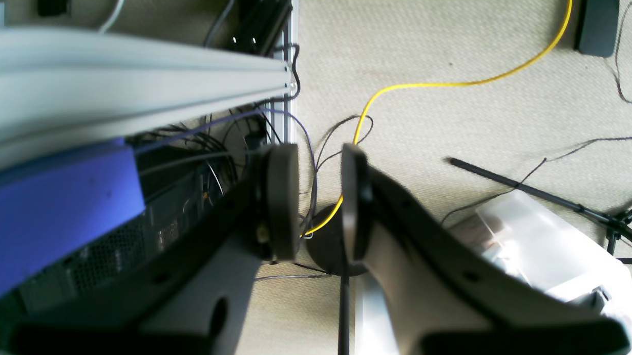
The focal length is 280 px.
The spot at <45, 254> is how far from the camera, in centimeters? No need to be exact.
12cm.
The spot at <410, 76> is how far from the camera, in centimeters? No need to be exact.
60cm.
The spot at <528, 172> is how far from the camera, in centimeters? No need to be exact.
64cm.
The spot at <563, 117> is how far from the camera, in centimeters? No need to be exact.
59cm.
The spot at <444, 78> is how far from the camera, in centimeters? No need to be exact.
59cm.
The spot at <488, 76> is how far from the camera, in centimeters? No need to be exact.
58cm.
